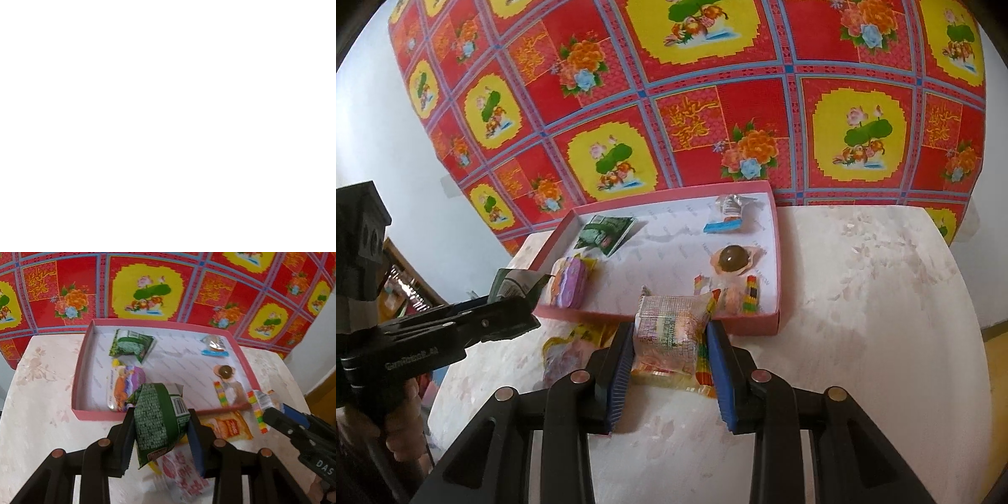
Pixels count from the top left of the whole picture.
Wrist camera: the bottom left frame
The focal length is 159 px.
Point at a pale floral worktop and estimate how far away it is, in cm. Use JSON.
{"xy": [45, 427], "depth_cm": 15.6}
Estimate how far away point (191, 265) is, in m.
0.204
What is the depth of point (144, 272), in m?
0.207
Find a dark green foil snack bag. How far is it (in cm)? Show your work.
Position in the image: (158, 423)
Opposite edges: (135, 426), (189, 421)
Size in pixels = √((189 − 135)² + (426 − 421)²) = 54 px
Physical size ≈ 3.7 cm
Depth = focal length × physical size / size in pixels = 159 × 3.7 / 54 = 10.9 cm
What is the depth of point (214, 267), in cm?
20.6
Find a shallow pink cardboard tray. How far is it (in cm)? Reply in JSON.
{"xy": [77, 391], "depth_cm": 18.1}
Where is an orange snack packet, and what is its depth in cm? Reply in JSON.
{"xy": [231, 425], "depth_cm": 19.4}
